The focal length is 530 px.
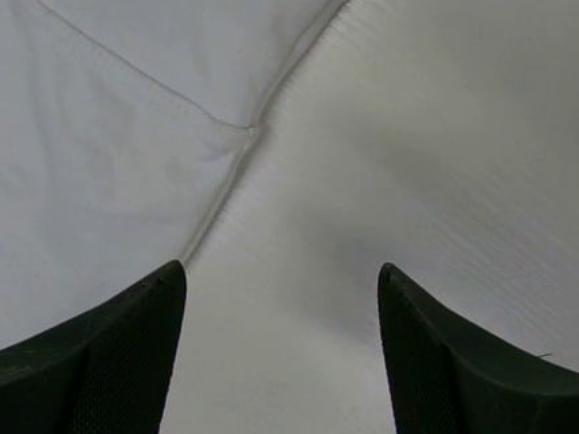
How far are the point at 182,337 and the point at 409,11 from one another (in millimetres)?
179

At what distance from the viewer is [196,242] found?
0.236 metres

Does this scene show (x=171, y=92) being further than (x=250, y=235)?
No

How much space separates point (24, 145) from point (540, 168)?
0.216 m

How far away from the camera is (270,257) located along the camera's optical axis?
0.766ft

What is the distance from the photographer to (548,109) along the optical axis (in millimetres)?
188

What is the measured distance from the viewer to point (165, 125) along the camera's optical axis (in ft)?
0.704

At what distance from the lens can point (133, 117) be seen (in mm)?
216

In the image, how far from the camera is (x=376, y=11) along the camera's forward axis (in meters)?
0.188

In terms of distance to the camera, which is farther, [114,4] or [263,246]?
[263,246]

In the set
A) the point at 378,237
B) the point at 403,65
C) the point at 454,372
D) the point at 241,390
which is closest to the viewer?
the point at 454,372

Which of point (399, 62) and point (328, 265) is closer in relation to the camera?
point (399, 62)

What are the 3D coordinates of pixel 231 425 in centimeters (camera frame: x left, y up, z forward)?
(3.0, -10.7, 27.4)

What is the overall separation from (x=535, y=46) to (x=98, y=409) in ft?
0.579

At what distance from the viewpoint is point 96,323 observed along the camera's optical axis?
9.9 centimetres

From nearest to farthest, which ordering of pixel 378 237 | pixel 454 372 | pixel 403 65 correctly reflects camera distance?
pixel 454 372, pixel 403 65, pixel 378 237

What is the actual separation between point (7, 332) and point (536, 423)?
29.5cm

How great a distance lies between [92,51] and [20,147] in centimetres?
5.8

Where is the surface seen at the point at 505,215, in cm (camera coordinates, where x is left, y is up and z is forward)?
(-8.5, 0.1, 20.5)

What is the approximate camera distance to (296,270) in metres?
0.233

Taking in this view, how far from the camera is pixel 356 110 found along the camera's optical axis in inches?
7.98

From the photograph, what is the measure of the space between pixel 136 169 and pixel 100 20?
0.061 meters

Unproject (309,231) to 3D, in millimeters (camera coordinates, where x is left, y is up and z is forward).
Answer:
(-9, -6, 225)
